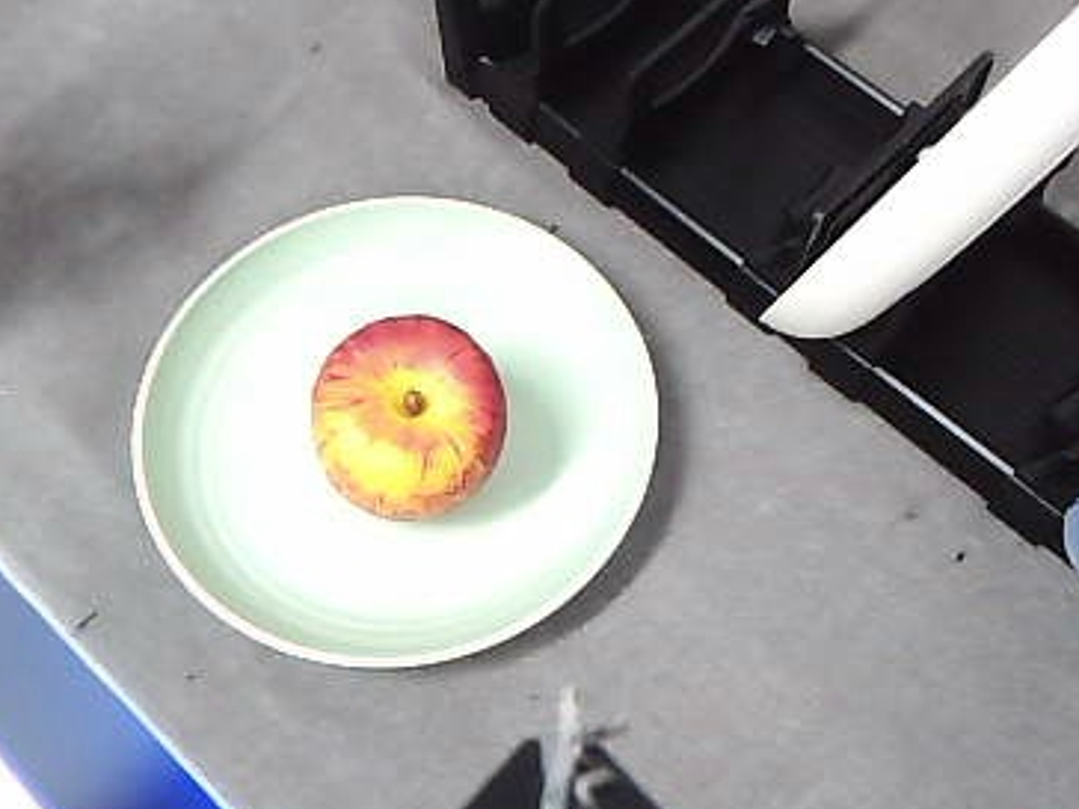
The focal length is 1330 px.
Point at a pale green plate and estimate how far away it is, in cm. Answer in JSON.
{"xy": [333, 582], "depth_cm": 50.1}
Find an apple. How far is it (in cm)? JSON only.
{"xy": [410, 395], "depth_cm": 46.6}
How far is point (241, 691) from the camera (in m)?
0.49
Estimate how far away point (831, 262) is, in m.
0.41
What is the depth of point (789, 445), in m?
0.53
